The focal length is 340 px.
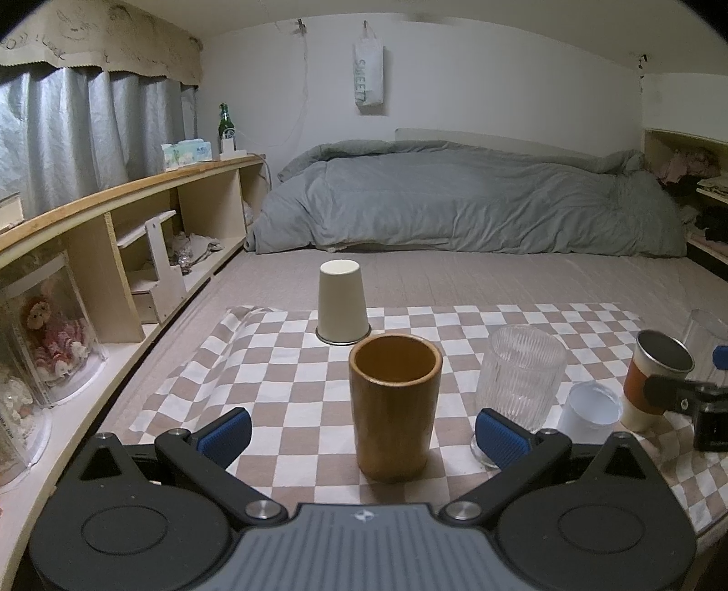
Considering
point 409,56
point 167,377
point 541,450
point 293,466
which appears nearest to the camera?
point 541,450

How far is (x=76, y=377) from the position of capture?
1.359ft

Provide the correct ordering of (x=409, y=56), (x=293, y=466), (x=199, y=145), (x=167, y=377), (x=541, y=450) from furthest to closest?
(x=409, y=56)
(x=199, y=145)
(x=167, y=377)
(x=293, y=466)
(x=541, y=450)

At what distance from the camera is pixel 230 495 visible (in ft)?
0.212

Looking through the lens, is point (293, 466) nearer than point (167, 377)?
Yes

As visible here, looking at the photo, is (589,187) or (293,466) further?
(589,187)

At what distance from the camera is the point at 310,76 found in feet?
3.660

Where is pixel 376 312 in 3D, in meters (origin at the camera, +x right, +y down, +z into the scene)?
(0.022, -0.032, 0.566)

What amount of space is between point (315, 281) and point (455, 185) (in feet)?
2.083

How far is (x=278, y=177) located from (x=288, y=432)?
1.207 meters

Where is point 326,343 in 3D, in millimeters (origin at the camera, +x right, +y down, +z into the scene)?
(-53, 18, 491)

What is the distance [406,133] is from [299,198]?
23.92 inches

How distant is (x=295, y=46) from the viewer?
1.037 metres

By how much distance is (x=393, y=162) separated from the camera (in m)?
1.162

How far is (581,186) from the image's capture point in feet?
3.686

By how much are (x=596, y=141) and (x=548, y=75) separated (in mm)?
410

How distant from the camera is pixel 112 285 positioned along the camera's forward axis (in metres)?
0.476

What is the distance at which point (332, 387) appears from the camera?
0.408m

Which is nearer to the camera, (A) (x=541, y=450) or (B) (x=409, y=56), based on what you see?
(A) (x=541, y=450)

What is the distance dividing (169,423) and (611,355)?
2.125ft

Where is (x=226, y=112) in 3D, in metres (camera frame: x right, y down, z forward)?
(-0.580, -0.936, 1.142)

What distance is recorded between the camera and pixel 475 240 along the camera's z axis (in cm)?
107.8

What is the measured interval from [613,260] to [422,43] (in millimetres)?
1185
